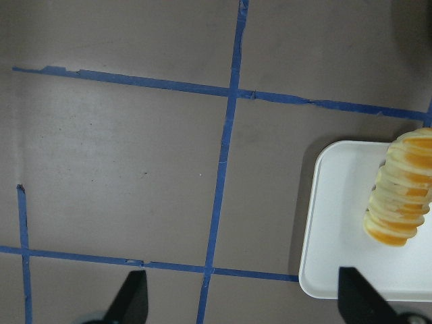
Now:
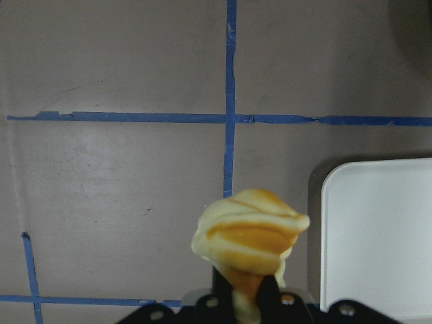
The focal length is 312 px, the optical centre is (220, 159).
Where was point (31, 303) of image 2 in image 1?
[20, 255]
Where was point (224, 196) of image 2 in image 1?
[219, 166]
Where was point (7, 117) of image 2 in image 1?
[13, 68]
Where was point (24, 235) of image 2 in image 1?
[19, 187]
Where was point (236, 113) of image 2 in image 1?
[239, 87]
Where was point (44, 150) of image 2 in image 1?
[47, 105]
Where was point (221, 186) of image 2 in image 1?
[217, 157]
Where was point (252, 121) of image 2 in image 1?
[253, 97]
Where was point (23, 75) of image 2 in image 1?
[33, 28]
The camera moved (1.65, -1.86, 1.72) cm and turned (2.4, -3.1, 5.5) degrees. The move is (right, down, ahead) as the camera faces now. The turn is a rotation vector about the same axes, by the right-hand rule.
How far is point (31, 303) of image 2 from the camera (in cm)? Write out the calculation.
Match in image 1: (20, 255)
Lens distortion: small
Without the rotation = (20, 255) rotated by (-2.4, 3.1, -5.5) degrees = (51, 284)
Shift in x = 51 − 31 = 20 px
Pixels from centre = 51 − 220 = -169 px
Depth = (focal length × move right − pixels from centre × move ahead) / shift = (312 × 1.65 − (-169) × 1.72) / 20 = (514.8 − (-290.68)) / 20 = 805.48 / 20 = 40.3 cm
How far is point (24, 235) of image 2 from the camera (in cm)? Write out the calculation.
Match in image 1: (19, 187)
Lens distortion: small
Without the rotation = (19, 187) rotated by (-2.4, 3.1, -5.5) degrees = (45, 217)
Shift in x = 45 − 24 = 21 px
Pixels from centre = 45 − 220 = -175 px
Depth = (focal length × move right − pixels from centre × move ahead) / shift = (312 × 1.65 − (-175) × 1.72) / 21 = (514.8 − (-301)) / 21 = 815.8 / 21 = 38.8 cm
